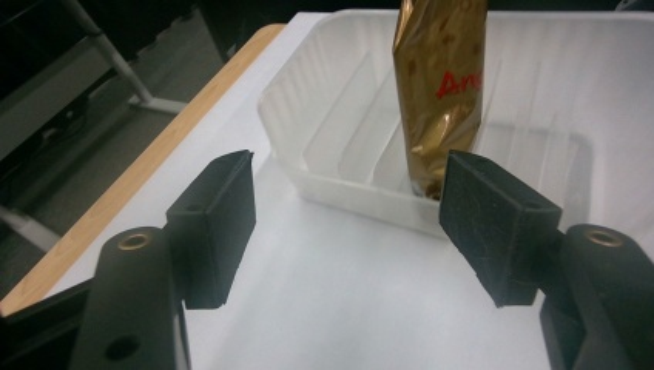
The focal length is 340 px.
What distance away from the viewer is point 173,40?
2.090 meters

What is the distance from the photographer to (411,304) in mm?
217

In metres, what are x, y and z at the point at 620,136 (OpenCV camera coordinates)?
(0.225, -0.037, 0.254)

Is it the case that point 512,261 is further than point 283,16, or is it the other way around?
point 283,16

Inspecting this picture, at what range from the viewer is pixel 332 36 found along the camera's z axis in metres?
0.287

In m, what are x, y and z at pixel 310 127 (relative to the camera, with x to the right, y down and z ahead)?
(-0.014, -0.048, 0.277)

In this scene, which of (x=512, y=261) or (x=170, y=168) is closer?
(x=512, y=261)

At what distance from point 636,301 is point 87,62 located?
71.44 inches

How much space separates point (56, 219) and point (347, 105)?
152.8 cm

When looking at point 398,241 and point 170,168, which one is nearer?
point 398,241

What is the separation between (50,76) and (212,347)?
1594 mm

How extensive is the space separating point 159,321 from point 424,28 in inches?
5.99

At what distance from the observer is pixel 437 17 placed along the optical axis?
0.150m

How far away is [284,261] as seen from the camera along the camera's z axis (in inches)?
10.08

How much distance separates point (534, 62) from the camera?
0.780 feet

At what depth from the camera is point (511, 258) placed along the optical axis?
7.9 centimetres

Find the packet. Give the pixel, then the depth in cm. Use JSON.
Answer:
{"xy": [441, 93], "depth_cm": 16.8}

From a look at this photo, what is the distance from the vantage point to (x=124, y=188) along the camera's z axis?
1.160 feet
